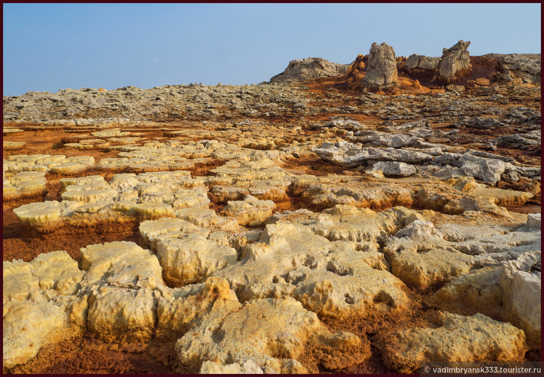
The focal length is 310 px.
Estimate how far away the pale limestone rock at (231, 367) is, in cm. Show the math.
Edges: (200, 368), (260, 368)
True size ≈ 32.0 cm
Size in pixels = 260 − 200 = 60 px
Depth = focal length × true size / size in pixels = 310 × 32.0 / 60 = 165.3 cm
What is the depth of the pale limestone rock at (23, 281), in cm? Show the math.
Edges: (20, 259), (20, 302)
True size ≈ 32.5 cm
Size in pixels = 302 − 259 = 43 px
Depth = focal length × true size / size in pixels = 310 × 32.5 / 43 = 234.3 cm
